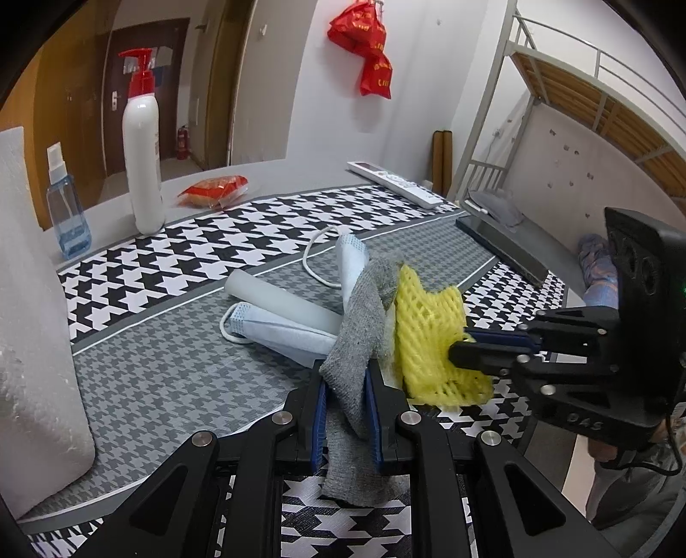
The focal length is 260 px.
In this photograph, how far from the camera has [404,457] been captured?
0.066 meters

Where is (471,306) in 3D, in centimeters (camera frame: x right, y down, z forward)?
(12.1, 0.8, 23.3)

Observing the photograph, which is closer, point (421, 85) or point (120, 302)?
point (120, 302)

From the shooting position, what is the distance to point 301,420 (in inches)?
3.18

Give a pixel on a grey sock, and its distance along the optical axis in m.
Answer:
[360,309], 0.118 m

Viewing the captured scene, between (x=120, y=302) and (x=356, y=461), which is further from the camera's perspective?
(x=120, y=302)

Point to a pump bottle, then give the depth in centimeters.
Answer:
(142,159), 16.2 centimeters

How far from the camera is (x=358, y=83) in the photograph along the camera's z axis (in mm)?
1109

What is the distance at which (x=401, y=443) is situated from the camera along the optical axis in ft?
0.233

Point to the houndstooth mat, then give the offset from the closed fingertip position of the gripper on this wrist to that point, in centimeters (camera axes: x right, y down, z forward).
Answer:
(172, 344), offset (-11.2, -0.5, 1.2)

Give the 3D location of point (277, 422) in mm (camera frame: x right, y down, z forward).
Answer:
(-22, 40, 77)

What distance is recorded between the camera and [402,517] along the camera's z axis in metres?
0.097

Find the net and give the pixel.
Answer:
(425, 326)

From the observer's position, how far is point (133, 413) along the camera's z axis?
10.3cm

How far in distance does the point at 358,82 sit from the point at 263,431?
1616mm

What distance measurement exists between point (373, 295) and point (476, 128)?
138.1cm

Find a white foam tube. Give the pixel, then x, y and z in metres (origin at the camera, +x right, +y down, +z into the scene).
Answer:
[283, 301], at (-0.039, 0.002, 0.167)

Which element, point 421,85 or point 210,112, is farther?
point 210,112

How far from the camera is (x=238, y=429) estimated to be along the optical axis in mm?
118

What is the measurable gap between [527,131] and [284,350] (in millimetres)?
2416

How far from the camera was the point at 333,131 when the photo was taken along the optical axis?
4.147ft

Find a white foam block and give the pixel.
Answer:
(30, 322)

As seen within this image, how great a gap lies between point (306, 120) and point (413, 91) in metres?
0.889
